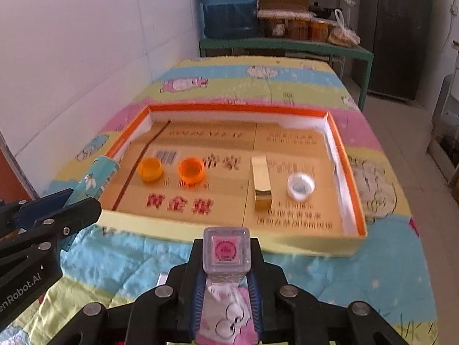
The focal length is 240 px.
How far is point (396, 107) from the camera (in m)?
1.574
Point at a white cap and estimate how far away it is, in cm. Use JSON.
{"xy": [301, 185], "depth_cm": 24.9}
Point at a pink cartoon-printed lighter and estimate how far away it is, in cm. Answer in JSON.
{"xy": [226, 254], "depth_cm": 9.9}
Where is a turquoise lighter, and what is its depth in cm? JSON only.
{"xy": [97, 179], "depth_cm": 16.1}
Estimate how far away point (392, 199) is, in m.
0.240
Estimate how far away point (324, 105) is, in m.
0.420
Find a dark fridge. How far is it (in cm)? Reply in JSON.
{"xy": [396, 19], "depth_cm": 118.2}
